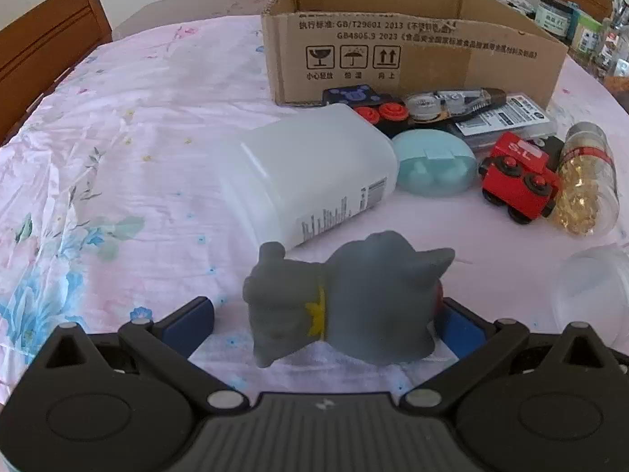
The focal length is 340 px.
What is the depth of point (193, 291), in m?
0.155
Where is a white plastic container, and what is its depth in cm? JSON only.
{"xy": [294, 177], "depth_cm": 15.1}
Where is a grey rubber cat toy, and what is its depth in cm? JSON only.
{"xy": [372, 299], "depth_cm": 11.2}
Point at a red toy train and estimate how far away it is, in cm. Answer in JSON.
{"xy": [517, 177], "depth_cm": 17.0}
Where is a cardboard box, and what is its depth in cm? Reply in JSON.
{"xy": [399, 34], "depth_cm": 20.6}
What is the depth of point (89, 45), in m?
0.454
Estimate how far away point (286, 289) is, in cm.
11.2
